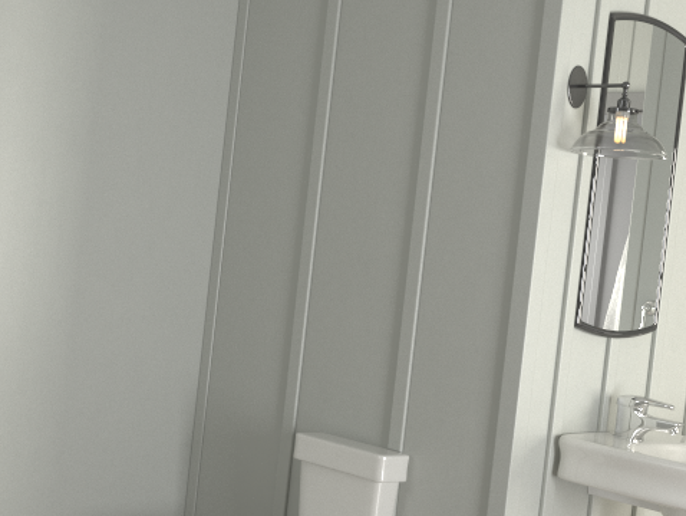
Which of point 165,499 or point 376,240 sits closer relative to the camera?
point 376,240

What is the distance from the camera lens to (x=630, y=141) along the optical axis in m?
3.28

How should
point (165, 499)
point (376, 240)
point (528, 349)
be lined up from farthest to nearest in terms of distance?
point (165, 499) > point (376, 240) > point (528, 349)

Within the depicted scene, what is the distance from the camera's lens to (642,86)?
368 cm

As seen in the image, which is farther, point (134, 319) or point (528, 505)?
point (134, 319)

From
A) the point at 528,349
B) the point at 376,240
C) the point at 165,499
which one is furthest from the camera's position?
the point at 165,499

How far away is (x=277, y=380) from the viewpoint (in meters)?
3.93

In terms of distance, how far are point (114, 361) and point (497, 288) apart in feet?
3.92

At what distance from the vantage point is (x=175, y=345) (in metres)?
4.06

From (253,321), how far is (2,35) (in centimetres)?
120

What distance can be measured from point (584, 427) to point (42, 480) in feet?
5.08

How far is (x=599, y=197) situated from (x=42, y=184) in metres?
1.53

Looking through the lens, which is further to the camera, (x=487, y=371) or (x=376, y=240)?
(x=376, y=240)

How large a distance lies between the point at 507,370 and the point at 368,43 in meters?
1.05

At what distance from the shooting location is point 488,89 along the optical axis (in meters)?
3.51

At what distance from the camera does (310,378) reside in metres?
3.85

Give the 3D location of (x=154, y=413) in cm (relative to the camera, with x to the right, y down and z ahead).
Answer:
(-60, 50, 402)

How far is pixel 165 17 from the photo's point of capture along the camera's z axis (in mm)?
3909

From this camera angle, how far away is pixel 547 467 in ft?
11.5

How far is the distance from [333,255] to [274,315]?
0.97 ft

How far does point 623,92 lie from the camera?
3.38m

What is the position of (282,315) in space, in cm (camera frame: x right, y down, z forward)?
(-19, 18, 394)

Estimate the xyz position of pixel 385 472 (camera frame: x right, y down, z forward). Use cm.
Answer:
(11, 58, 351)
